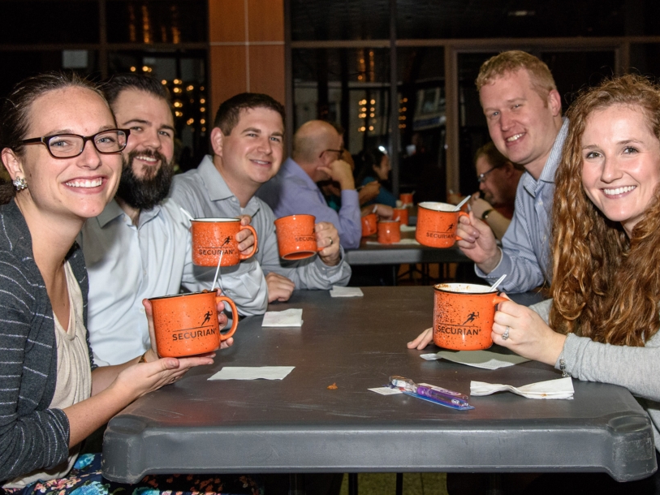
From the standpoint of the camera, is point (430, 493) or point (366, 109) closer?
point (430, 493)

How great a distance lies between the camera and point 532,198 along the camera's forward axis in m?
2.80

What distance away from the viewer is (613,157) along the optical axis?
165cm

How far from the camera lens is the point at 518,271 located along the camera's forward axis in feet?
9.01

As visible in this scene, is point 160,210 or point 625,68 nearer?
point 160,210

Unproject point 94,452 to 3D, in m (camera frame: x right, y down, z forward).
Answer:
(-0.48, 0.42, 1.78)

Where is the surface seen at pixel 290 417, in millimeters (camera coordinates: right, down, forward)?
(-56, 242, 1217)

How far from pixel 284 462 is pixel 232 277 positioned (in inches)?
42.4

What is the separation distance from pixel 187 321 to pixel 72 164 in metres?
0.39

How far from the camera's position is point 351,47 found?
8542 mm

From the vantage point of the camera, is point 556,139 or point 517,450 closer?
point 517,450

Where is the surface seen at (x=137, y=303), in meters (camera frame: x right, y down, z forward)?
(-0.50, 0.15, 2.22)

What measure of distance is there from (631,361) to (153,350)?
87 centimetres

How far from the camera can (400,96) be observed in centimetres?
863

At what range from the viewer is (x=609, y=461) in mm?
1154

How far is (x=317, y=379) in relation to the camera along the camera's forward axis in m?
1.46

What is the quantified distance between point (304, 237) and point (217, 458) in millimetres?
1277

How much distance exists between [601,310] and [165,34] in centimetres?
757

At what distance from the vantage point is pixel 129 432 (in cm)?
119

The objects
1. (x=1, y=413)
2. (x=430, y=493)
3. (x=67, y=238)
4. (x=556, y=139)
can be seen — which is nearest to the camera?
(x=1, y=413)

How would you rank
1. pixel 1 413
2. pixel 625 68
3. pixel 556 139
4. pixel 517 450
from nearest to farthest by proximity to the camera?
pixel 517 450 → pixel 1 413 → pixel 556 139 → pixel 625 68

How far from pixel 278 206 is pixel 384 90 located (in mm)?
4770

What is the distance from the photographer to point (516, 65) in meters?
2.91
